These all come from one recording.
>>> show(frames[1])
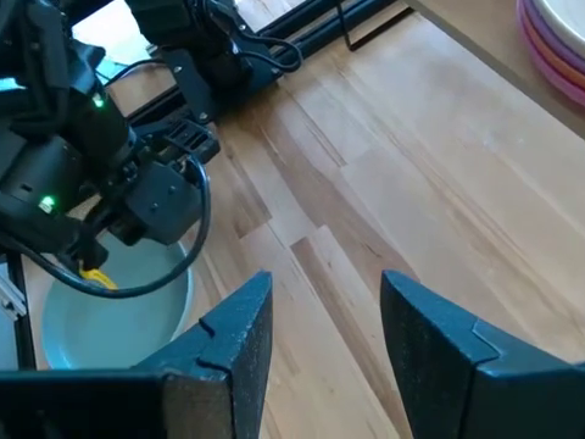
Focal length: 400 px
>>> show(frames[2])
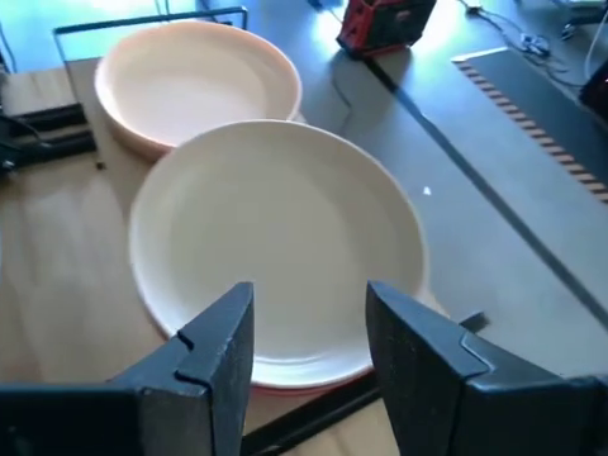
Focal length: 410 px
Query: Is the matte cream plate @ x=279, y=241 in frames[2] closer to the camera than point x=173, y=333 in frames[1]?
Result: yep
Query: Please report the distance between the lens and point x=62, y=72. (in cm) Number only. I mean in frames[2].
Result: 60.0
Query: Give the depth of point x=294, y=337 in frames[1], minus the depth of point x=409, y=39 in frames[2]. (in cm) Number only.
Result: -217.2
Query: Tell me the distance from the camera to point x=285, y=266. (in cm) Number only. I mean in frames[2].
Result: 29.0
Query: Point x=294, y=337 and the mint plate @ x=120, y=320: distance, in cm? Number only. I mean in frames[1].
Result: 20.2
